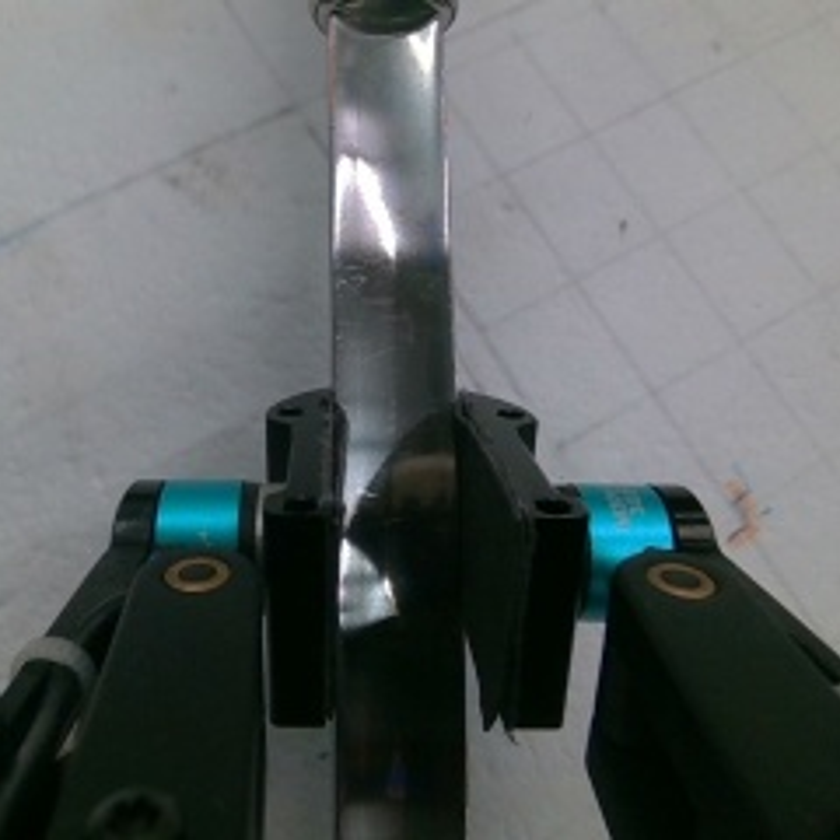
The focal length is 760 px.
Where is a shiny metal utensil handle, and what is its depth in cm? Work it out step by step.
Location: (400, 656)
Edge pixels: (349, 422), (451, 420)
Apparent size = sqrt((451 - 349)^2 + (422 - 420)^2) = 102 px
Real size ≈ 1.2 cm
Depth = focal length * real size / apparent size = 760 * 1.2 / 102 = 8.9 cm
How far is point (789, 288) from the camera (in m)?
0.14
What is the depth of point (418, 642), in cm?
8.5
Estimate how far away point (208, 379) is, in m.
0.13
